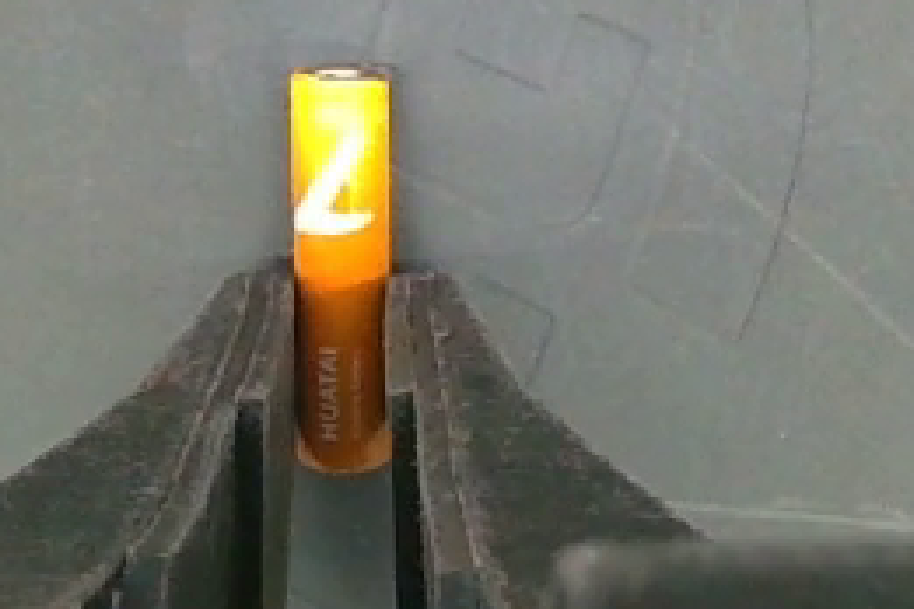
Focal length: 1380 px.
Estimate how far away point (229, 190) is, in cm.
15.2
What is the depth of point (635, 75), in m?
0.149
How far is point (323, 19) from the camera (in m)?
0.149
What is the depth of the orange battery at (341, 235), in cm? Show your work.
True span ≈ 4.3 cm
Opposite edges: (341, 68), (341, 470)
Span in pixels = 470 - 68 = 402 px
Distance = focal length · true span / span in pixels = 1380 · 4.3 / 402 = 14.8 cm
